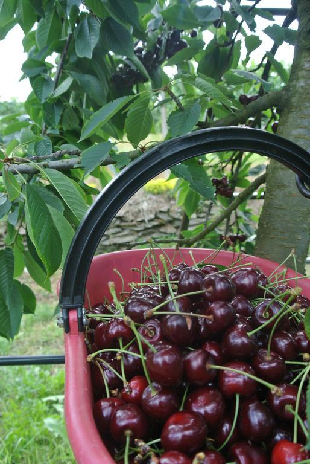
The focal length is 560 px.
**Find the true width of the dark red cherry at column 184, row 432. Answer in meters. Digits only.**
0.026

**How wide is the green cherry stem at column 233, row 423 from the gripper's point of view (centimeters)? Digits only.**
0.2

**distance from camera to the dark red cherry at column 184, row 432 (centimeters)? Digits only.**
30.1

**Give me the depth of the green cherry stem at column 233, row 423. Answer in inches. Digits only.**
12.8

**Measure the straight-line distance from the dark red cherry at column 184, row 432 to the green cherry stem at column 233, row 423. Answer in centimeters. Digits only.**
3.9

